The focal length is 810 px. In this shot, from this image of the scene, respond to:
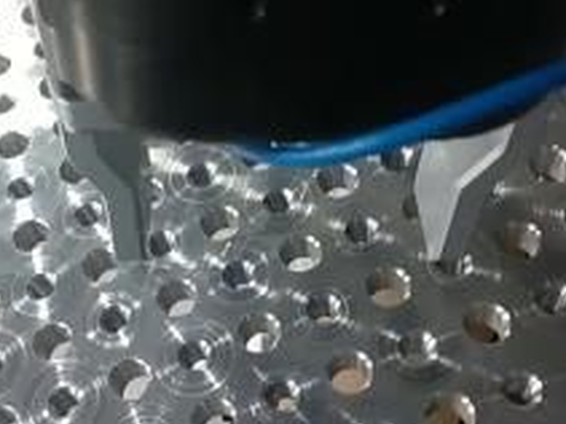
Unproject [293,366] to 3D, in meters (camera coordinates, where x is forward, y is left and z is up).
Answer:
(0.164, -0.002, -0.031)

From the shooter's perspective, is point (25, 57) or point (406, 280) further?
point (25, 57)

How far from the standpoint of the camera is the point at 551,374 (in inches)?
6.20

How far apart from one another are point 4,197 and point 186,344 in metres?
0.062

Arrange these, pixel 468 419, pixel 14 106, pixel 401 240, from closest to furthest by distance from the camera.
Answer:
pixel 468 419 < pixel 401 240 < pixel 14 106

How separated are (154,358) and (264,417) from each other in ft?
0.087

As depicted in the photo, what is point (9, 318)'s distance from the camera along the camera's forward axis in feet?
0.579

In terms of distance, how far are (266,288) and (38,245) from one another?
0.055 metres

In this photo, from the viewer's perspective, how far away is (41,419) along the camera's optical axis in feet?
0.536

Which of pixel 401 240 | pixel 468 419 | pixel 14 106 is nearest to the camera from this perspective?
pixel 468 419

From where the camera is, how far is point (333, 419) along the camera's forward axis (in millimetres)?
157

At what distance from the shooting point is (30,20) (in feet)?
0.732

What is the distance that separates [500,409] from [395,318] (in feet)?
0.085

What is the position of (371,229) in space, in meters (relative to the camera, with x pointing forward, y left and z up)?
(0.178, -0.019, -0.004)

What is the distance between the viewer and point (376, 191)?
0.597 ft

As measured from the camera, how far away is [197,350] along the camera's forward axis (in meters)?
0.168

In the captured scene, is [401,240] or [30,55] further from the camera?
[30,55]

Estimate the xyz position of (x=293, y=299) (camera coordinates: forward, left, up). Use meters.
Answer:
(0.171, -0.002, -0.018)

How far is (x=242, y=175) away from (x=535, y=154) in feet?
0.212

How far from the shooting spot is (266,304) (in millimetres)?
171

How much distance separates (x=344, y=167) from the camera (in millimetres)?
186

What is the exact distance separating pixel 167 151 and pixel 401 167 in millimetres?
55

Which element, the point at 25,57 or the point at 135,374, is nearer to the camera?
the point at 135,374
